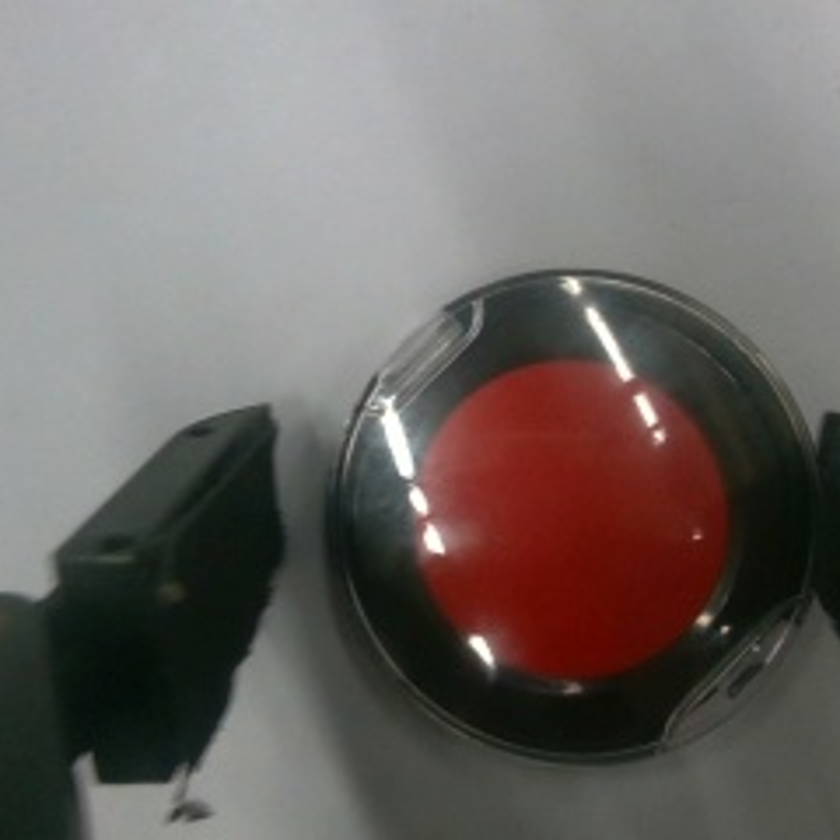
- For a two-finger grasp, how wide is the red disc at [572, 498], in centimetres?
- Approximately 3.9 centimetres.
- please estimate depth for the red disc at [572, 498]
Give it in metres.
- 0.097 metres.
